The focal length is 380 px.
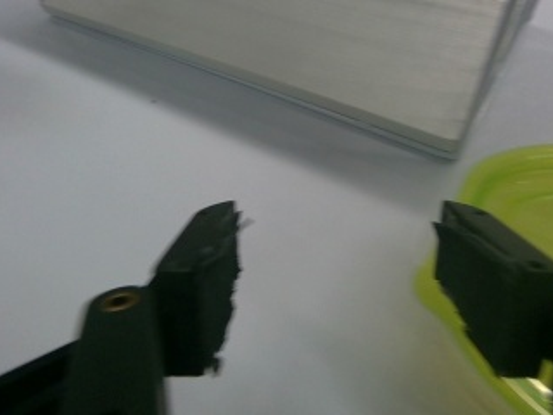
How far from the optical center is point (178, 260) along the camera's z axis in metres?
0.073

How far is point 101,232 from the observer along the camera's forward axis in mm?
223

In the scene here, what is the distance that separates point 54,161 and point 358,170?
0.201 m

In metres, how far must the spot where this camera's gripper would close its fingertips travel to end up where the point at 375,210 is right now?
0.097

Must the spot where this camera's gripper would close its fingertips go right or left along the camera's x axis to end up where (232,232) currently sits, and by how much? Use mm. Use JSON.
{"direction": "left", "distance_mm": 27}

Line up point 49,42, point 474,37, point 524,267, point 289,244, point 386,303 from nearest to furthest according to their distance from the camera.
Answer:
point 524,267 → point 386,303 → point 289,244 → point 474,37 → point 49,42

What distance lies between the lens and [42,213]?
23.8 centimetres

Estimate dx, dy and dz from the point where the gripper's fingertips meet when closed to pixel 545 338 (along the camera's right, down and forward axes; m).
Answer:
(0.033, 0.018, -0.044)

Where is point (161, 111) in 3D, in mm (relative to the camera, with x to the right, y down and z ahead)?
(-81, -68, 274)

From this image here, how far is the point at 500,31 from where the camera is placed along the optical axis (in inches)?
5.71

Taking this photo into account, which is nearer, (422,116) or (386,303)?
(386,303)

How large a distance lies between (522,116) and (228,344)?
21.7 centimetres

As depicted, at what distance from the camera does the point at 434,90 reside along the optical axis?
222 mm

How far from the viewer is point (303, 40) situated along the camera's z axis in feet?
0.886

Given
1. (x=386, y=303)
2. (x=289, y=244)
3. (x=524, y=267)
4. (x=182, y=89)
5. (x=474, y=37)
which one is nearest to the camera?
(x=524, y=267)

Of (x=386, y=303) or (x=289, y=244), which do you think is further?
(x=289, y=244)

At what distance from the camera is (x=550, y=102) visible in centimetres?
22.3

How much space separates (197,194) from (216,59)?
0.109 meters

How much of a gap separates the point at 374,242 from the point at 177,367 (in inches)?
5.38

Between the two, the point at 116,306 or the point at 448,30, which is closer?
the point at 116,306

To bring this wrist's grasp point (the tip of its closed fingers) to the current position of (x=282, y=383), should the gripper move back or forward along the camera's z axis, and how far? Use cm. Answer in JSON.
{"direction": "forward", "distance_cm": 5.1}

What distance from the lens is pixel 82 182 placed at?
0.247 meters

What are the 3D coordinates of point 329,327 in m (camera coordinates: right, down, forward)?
(0.025, 0.055, 0.171)

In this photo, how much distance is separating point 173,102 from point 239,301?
0.162m

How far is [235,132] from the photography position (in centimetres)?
25.1

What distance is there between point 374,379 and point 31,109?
30.4 cm

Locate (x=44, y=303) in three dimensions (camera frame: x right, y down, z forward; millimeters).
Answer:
(-120, 50, 203)
